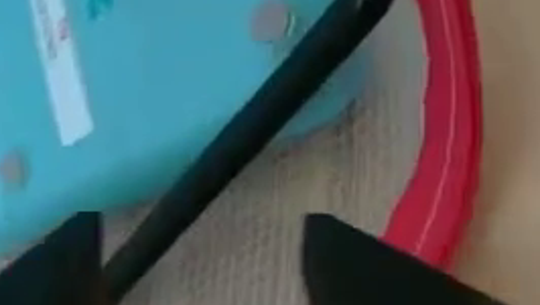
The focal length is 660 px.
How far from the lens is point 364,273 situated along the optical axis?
0.283 feet

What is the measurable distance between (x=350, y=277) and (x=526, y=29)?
0.302ft

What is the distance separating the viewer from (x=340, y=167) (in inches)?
6.74

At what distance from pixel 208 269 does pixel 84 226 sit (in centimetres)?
9.2

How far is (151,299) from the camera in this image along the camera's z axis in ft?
0.628

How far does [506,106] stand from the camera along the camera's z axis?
156mm

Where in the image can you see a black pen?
[275, 90]

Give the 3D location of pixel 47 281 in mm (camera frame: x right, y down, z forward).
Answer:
(-26, 15, 75)

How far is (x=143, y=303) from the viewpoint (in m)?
0.192

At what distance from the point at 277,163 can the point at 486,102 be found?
53 mm

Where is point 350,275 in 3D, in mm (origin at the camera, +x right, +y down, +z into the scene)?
(10, 16, 89)

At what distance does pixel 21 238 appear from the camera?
0.177 metres

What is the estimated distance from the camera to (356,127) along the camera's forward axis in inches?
6.73

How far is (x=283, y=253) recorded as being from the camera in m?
0.175
